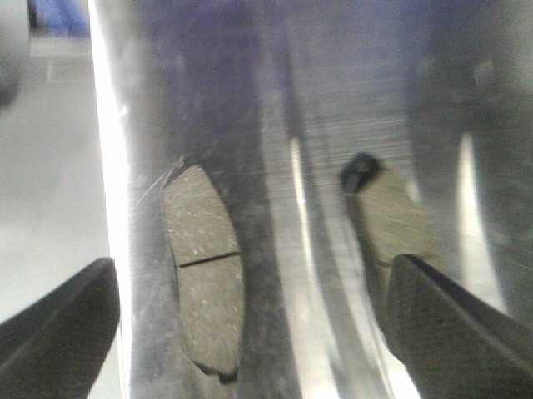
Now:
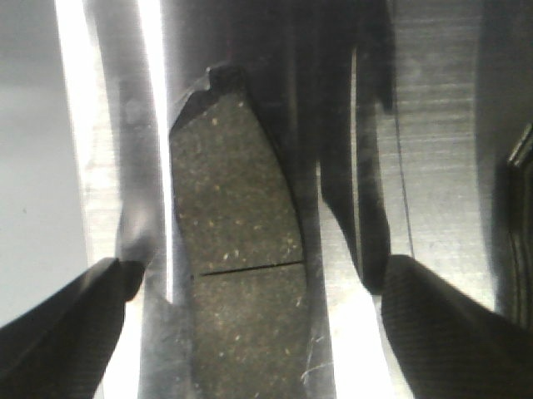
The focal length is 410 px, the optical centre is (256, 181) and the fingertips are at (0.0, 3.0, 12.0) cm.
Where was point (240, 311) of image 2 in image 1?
[205, 285]
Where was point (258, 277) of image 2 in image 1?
[214, 263]
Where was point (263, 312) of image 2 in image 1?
[219, 284]
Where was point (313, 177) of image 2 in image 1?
[243, 209]
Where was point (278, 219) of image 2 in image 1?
[223, 228]
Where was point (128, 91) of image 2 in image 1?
[138, 171]
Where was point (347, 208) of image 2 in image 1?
[263, 224]
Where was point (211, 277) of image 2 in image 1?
[188, 265]
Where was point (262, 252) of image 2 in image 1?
[216, 248]
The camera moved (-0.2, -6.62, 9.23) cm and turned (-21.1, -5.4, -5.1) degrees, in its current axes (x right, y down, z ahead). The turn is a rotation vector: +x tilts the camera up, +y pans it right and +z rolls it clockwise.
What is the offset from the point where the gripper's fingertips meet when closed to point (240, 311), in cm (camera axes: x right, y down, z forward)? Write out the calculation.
In image 1: (205, 285)
Lens distortion: small
With the camera's turn undone = (205, 285) rotated by (21.1, 5.4, 5.1) degrees = (243, 128)
Disparity in y = 128 − 311 = -183 px
Pixels from centre = 128 − 181 = -53 px
Depth = (focal length × move down − pixels from centre × move ahead) ÷ disparity = (410 × (-6.62) − (-53) × 9.23) ÷ (-183) = (-2714.2 − (-489.19)) ÷ (-183) = -2225.01 ÷ (-183) = 12.2 cm
Right of the camera = (x − centre x) × depth ÷ focal length = (240 − 256) × 12.2 ÷ 410 = -0.5 cm
Down from the camera = (y − centre y) × depth ÷ focal length = (311 − 181) × 12.2 ÷ 410 = 3.9 cm
From the fingertips = (right, down, depth) − fingertips = (-0.5, 3.9, 12.2) − (0.0, 3.0, 12.0) = (-0.5, 0.9, 0.2) cm
If I closed now, would that point be between the fingertips? yes
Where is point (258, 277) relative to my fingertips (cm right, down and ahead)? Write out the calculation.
In image 1: (214, 263)
Lens distortion: small
With the camera's turn undone = (214, 263) rotated by (21.1, 5.4, 5.1) degrees = (253, 108)
Disparity in y = 108 − 277 = -169 px
Pixels from centre = 108 − 181 = -73 px
Depth = (focal length × move down − pixels from centre × move ahead) ÷ disparity = (410 × (-6.62) − (-73) × 9.23) ÷ (-169) = (-2714.2 − (-673.79)) ÷ (-169) = -2040.41 ÷ (-169) = 12.1 cm
Right of the camera = (x − centre x) × depth ÷ focal length = (258 − 256) × 12.1 ÷ 410 = 0.1 cm
Down from the camera = (y − centre y) × depth ÷ focal length = (277 − 181) × 12.1 ÷ 410 = 2.8 cm
From the fingertips = (right, down, depth) − fingertips = (0.1, 2.8, 12.1) − (0.0, 3.0, 12.0) = (0.1, -0.2, 0.1) cm
If I closed now, would that point be between the fingertips? yes
